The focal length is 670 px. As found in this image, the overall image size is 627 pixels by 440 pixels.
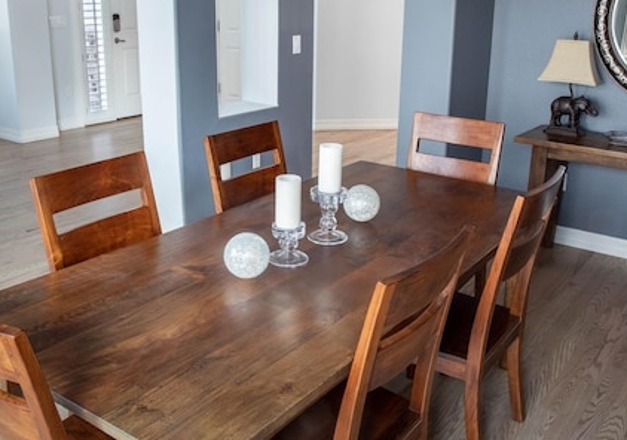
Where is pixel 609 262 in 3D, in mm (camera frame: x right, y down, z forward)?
(1698, 243, 3781)

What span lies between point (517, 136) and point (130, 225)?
7.95 ft

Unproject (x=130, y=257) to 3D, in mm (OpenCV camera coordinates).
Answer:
(-503, 103, 1892)

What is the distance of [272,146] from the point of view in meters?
2.70

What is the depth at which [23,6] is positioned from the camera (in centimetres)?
618

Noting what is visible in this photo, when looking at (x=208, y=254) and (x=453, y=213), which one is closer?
(x=208, y=254)

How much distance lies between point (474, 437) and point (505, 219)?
2.30 ft

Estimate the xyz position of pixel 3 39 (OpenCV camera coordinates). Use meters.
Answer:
(-2.81, -1.65, 6.24)

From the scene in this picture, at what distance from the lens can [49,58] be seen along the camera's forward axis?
21.5ft

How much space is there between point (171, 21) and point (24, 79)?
3292 millimetres

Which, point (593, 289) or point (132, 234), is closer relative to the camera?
point (132, 234)

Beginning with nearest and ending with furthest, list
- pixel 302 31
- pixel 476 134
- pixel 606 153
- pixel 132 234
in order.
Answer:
pixel 132 234 < pixel 476 134 < pixel 606 153 < pixel 302 31

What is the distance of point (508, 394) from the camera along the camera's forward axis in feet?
8.13

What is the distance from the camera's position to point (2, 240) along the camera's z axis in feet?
13.3

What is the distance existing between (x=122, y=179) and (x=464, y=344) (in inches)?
46.0

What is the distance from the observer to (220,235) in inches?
81.3

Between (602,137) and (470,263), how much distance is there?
2187mm

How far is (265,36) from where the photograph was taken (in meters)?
4.35

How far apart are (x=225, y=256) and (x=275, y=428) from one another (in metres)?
0.62

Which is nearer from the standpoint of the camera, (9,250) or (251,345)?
(251,345)

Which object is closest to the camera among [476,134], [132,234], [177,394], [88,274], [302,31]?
[177,394]

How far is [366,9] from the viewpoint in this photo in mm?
6965

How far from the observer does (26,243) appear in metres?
4.02
